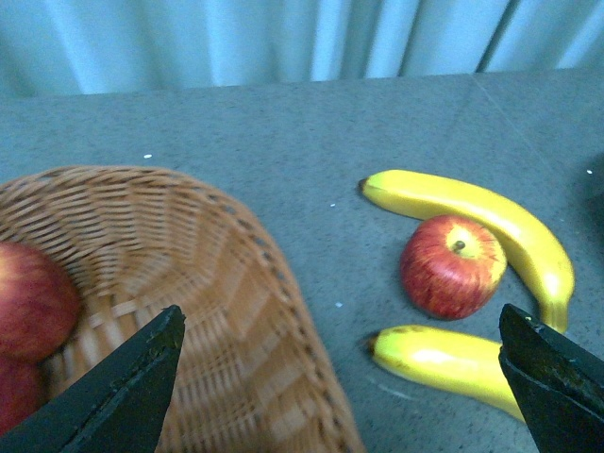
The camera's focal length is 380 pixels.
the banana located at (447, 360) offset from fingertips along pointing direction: 8.2 cm
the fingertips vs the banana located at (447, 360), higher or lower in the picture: higher
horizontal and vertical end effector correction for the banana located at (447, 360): right by 8.1 cm, down by 11.4 cm
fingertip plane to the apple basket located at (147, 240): 15.9 cm
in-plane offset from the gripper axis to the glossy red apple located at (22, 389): left by 14.8 cm, down by 9.1 cm
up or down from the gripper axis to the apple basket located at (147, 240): down
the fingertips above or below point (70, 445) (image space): above
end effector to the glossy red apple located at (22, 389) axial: 4.4 cm
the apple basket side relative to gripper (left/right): left
